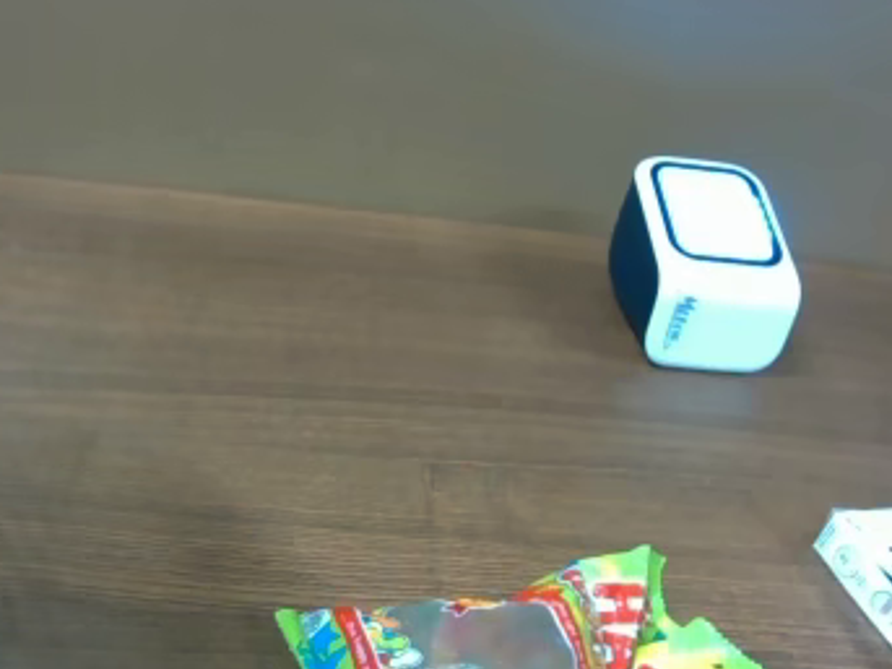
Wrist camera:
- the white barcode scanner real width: 4 in
